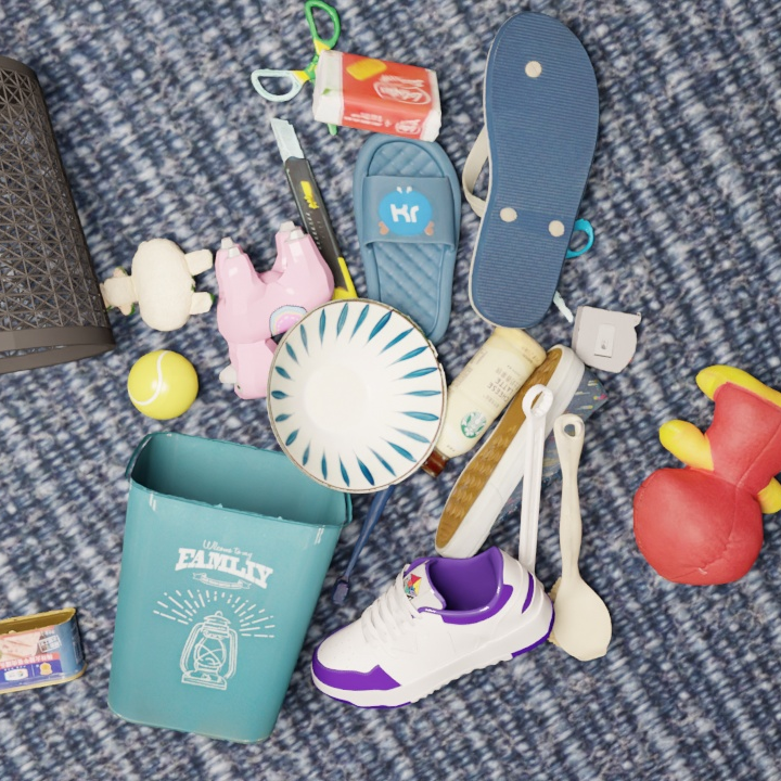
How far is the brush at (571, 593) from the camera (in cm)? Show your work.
Edges: (579, 417), (579, 660)
Physical span across the line of sight ≈ 23.1 cm
Apparent span = 660 - 417 = 243 px
Focal length ≈ 1000 px
Depth = focal length * physical span / apparent span = 1000 * 23.1 / 243 = 95.1 cm
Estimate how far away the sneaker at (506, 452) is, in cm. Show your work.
Edges: (585, 366), (435, 545)
Physical span across the line of sight ≈ 22.5 cm
Apparent span = sqrt((585 - 435)^2 + (545 - 366)^2) = 234 px
Depth = focal length * physical span / apparent span = 1000 * 22.5 / 234 = 96.2 cm
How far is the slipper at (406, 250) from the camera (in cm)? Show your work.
Edges: (440, 145), (427, 337)
Physical span across the line of sight ≈ 18.3 cm
Apparent span = sqrt((440 - 427)^2 + (337 - 145)^2) = 192 px
Depth = focal length * physical span / apparent span = 1000 * 18.3 / 192 = 95.3 cm
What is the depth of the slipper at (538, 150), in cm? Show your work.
Edges: (536, 11), (518, 327)
Physical span across the line of sight ≈ 30.0 cm
Apparent span = sqrt((536 - 518)^2 + (327 - 11)^2) = 317 px
Depth = focal length * physical span / apparent span = 1000 * 30.0 / 317 = 94.6 cm
